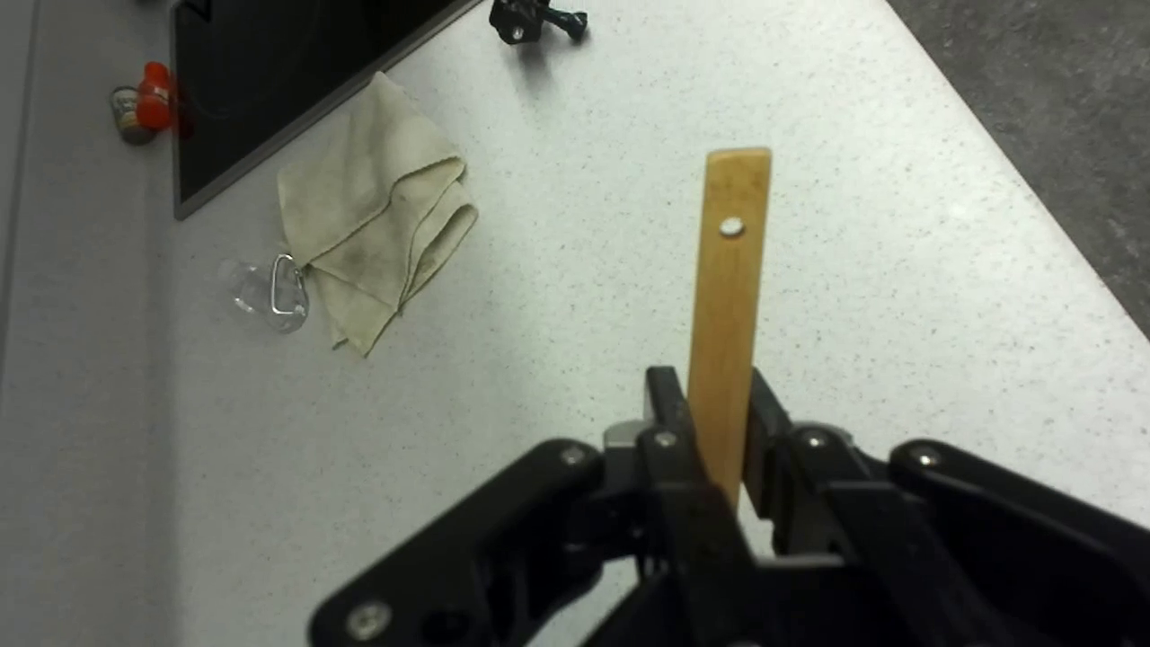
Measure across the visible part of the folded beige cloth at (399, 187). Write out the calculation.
True span: about 14.6 cm
Opposite edges: (312, 274), (448, 139)
Span in the image = sqrt((448 - 312)^2 + (274 - 139)^2) = 192 px
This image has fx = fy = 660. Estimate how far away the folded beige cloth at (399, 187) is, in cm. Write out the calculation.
Distance from the camera = focal length * true span / span in the image = 660 * 14.6 / 192 = 50.2 cm
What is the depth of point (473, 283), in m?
0.426
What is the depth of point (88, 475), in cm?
50.4
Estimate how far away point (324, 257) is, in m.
0.489
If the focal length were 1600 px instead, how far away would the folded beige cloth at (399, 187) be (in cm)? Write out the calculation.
Distance from the camera = focal length * true span / span in the image = 1600 * 14.6 / 192 = 121.7 cm
